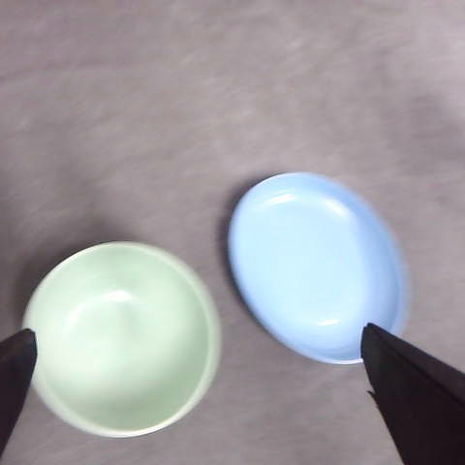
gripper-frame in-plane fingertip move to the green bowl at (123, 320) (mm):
left by 67, then down by 129
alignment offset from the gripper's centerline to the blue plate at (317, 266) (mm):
right by 120, then down by 123
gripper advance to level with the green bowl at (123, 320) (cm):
21.8
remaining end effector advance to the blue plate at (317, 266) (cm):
31.3
